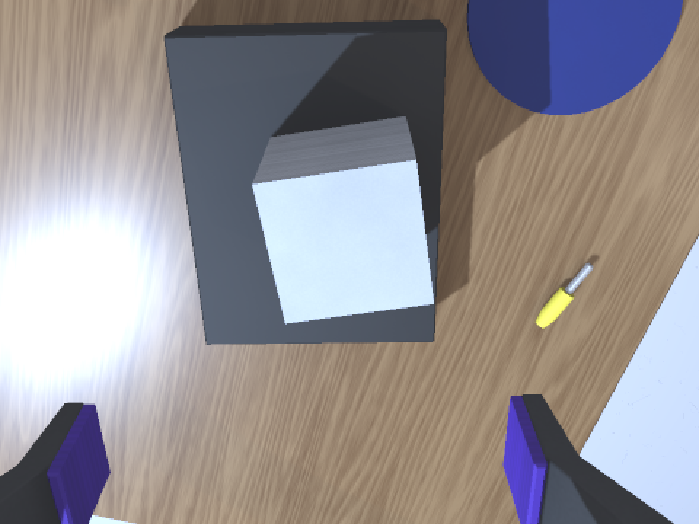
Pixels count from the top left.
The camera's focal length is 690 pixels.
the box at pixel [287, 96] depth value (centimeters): 28
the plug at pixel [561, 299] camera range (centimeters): 34
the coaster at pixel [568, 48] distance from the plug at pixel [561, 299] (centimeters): 12
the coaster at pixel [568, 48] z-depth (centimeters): 29
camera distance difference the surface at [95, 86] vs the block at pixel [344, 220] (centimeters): 7
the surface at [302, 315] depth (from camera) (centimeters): 26
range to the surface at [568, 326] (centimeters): 36
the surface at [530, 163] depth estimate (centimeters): 32
